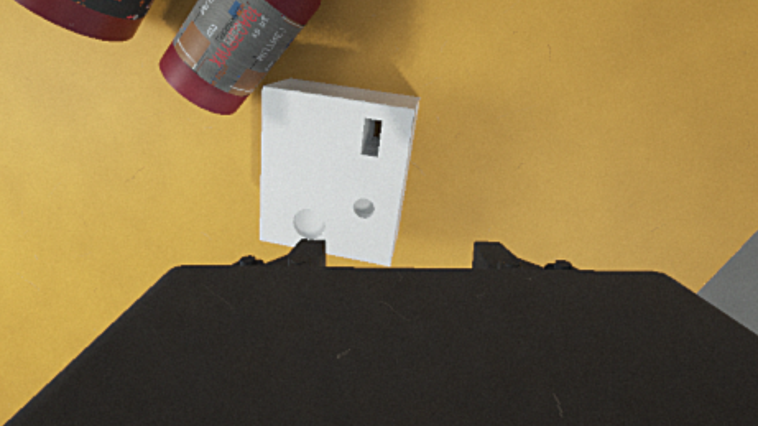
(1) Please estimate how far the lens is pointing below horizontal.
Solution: 64°
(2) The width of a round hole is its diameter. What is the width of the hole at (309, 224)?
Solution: 0.019 m
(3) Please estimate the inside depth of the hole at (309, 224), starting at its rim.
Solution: 0.004 m
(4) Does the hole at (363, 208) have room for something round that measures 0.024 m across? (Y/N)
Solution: N
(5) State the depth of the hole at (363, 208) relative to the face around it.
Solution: 0.005 m
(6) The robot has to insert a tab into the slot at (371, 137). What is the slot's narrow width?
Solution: 0.009 m
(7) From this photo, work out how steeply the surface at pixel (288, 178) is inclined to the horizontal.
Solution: 0°
